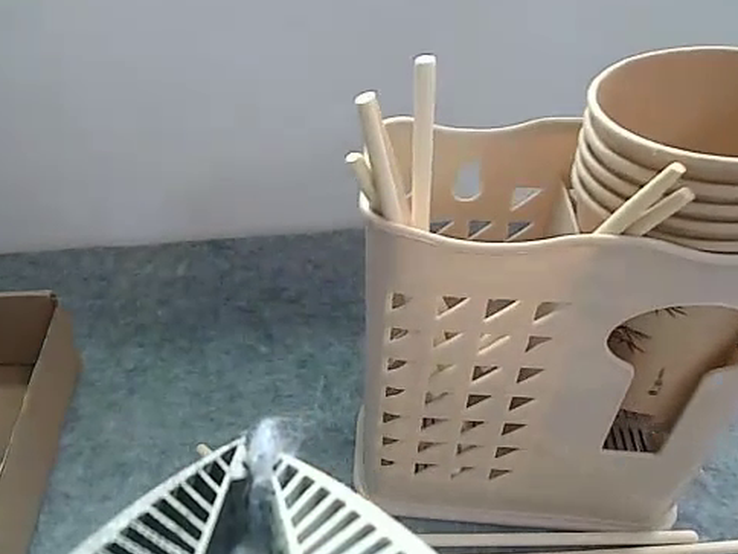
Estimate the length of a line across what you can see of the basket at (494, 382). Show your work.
Actual size ≈ 17.2 cm
Edges: (560, 526), (570, 119)
Size in the image = √((570 − 560)² + (526 − 119)²) = 407 px
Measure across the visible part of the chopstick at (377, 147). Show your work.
Actual size ≈ 4.0 cm
Edges: (364, 94), (397, 222)
Size in the image = √((397 − 364)² + (222 − 94)²) = 132 px
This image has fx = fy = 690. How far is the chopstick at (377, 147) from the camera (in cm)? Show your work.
Depth = focal length × actual size / size in the image = 690 × 4.0 / 132 = 20.9 cm
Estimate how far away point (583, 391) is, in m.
0.249
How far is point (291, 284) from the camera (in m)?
0.448
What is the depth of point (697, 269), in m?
0.203
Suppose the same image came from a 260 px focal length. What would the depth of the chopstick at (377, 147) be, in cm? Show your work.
Depth = focal length × actual size / size in the image = 260 × 4.0 / 132 = 7.9 cm
